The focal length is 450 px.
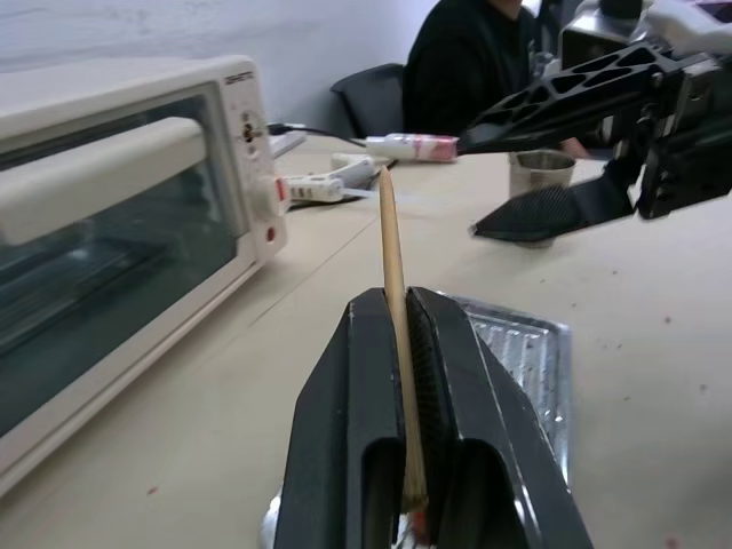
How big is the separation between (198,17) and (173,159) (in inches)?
23.39

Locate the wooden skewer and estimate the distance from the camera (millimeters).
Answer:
(391, 256), 111 millimeters

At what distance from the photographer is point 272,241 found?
16.36 inches

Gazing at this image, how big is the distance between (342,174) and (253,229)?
22.7 centimetres

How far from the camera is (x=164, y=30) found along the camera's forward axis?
0.66 m

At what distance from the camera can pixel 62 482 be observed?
0.26 m

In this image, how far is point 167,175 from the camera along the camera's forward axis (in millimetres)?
237

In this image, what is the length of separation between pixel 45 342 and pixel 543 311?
32.5 centimetres

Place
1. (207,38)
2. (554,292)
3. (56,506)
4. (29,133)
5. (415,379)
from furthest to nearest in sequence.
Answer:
1. (207,38)
2. (554,292)
3. (56,506)
4. (29,133)
5. (415,379)

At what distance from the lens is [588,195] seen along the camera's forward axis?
0.21 meters

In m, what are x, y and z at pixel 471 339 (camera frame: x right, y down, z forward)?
(0.018, 0.011, 0.074)

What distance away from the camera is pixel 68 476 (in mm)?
262

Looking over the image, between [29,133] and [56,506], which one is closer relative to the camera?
[29,133]

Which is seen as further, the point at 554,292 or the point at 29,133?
the point at 554,292

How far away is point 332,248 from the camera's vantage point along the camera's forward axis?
1.536 ft

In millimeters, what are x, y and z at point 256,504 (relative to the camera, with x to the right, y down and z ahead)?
(-56, 121, 234)

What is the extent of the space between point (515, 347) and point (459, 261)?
130 millimetres

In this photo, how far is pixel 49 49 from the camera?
561mm
